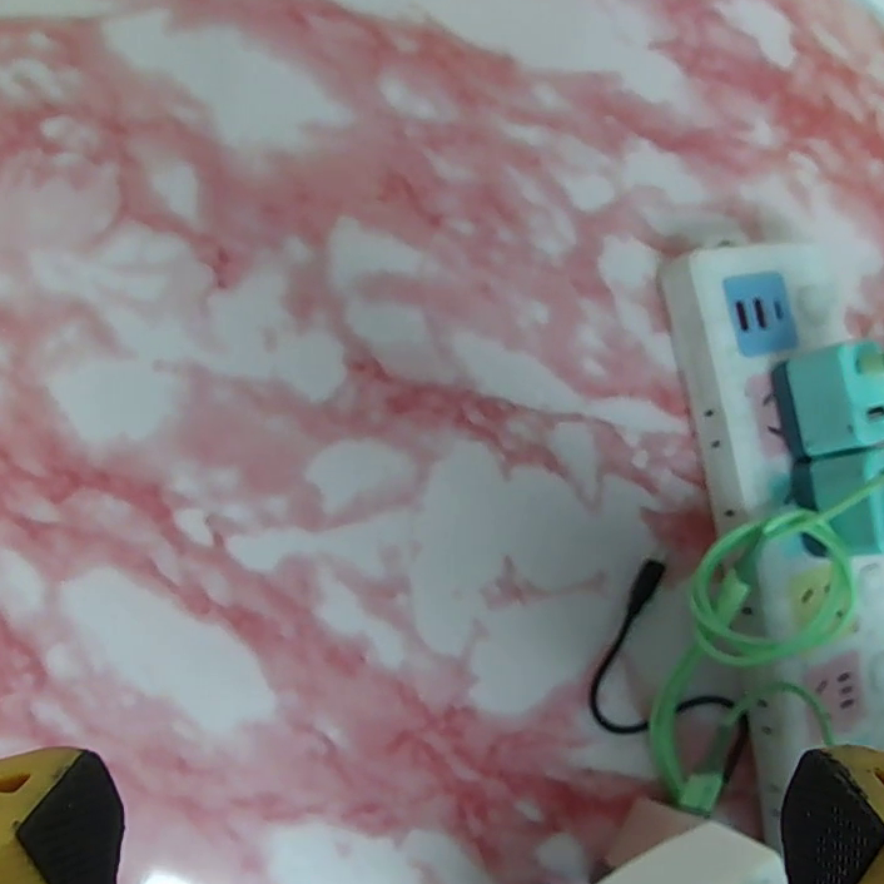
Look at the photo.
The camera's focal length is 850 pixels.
<question>Give the horizontal offset in the image from the fingertips to the white socket strip near (734, 370). (in mm) Tell me briefly.</question>
<answer>Just about 131 millimetres to the right.</answer>
<question>Robot self-check: advance 500 millimetres in gripper direction; still short of the white socket strip near (734, 370)? (yes/no)</question>
<answer>no</answer>
